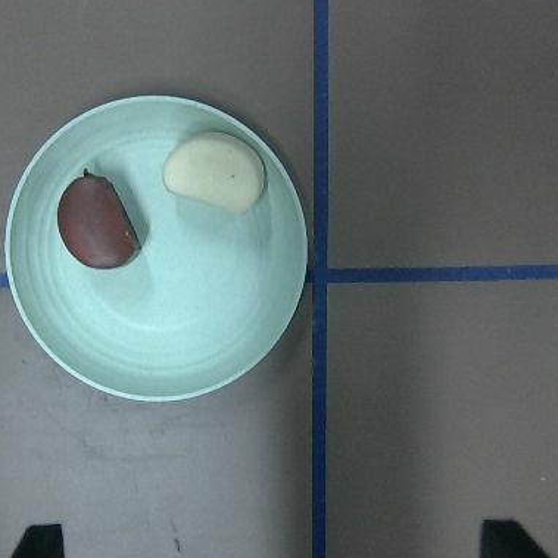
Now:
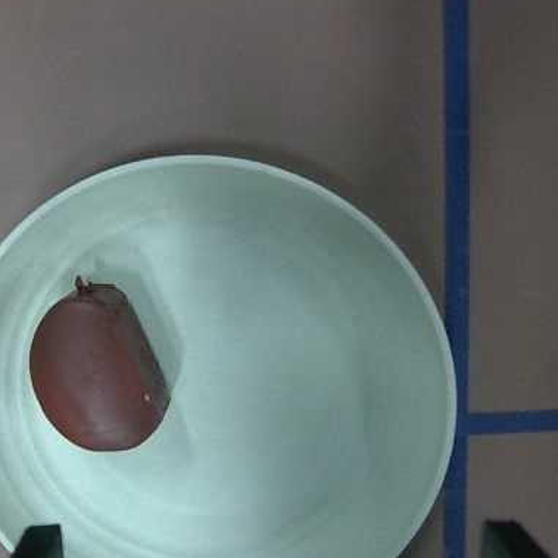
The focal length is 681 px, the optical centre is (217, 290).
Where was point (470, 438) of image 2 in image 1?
[328, 284]
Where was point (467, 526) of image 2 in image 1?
[327, 344]
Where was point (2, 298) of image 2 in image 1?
[43, 178]
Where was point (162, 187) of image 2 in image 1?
[141, 116]
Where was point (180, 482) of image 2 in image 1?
[144, 306]
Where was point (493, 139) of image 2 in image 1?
[337, 99]
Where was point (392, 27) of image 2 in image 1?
[278, 32]
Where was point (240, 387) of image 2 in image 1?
[184, 245]
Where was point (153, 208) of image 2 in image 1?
[135, 130]
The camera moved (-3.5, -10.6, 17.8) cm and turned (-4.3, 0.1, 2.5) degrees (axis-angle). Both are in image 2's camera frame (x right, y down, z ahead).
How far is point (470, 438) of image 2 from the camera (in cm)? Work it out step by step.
In image 1: (328, 284)
Lens distortion: small
With the camera's turn undone = (328, 284) rotated by (4.3, -0.1, -2.5) degrees = (326, 228)
Shift in y = 228 - 438 = -210 px
Pixels from centre = 228 - 290 = -62 px
Depth = (focal length * move down - pixels from centre * move ahead) / shift = (681 * (-10.6) - (-62) * 17.8) / (-210) = (-7218.6 - (-1103.6)) / (-210) = -6115 / (-210) = 29.1 cm
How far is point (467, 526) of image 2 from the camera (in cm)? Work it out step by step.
In image 1: (327, 344)
Lens distortion: small
With the camera's turn undone = (327, 344) rotated by (4.3, -0.1, -2.5) degrees = (327, 288)
Shift in y = 288 - 526 = -238 px
Pixels from centre = 288 - 290 = -2 px
Depth = (focal length * move down - pixels from centre * move ahead) / shift = (681 * (-10.6) - (-2) * 17.8) / (-238) = (-7218.6 - (-35.6)) / (-238) = -7183 / (-238) = 30.2 cm
